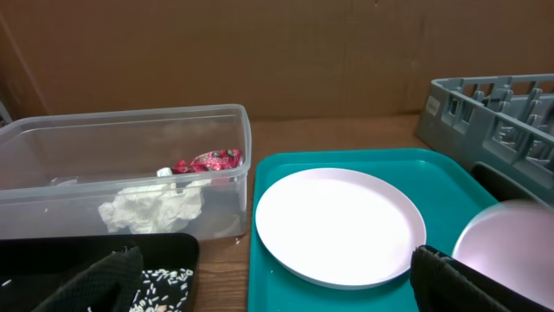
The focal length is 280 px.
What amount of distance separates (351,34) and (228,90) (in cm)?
26.8

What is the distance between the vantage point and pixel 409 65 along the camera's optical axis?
0.58 meters

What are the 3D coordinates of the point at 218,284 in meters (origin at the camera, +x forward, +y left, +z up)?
(0.276, 0.058, -0.125)

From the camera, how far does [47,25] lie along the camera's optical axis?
0.52 metres

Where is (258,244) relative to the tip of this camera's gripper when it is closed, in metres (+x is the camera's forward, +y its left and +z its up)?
(0.210, 0.020, -0.061)

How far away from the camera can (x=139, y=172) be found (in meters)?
0.45

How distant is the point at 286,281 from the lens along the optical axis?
0.28m

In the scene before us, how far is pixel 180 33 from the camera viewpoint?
0.53 metres

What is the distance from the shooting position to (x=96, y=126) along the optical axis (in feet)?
1.32

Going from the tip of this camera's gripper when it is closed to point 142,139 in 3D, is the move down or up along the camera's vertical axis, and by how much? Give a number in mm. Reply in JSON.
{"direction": "up", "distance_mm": 60}

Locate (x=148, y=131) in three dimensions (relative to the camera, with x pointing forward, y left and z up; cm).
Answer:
(41.7, 19.2, 3.9)

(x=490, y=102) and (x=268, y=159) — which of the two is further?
(x=490, y=102)

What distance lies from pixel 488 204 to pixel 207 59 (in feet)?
1.70

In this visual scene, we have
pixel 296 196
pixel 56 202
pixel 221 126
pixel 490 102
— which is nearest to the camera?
pixel 56 202

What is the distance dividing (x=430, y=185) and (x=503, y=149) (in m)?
0.10

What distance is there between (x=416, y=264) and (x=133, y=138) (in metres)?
0.42

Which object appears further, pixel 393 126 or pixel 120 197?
pixel 393 126

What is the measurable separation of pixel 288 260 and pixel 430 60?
0.52 meters

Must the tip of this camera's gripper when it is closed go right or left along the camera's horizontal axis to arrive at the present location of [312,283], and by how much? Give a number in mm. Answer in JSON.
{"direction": "right", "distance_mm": 35}

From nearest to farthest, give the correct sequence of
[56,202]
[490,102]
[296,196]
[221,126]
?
[56,202], [296,196], [221,126], [490,102]

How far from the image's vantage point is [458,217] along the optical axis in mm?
344

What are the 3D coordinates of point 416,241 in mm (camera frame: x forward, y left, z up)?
(294, -146, -88)

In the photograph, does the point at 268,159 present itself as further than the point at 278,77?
No

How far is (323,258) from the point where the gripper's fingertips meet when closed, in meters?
0.21

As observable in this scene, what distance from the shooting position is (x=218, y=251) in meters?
0.31

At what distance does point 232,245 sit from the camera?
0.32 metres
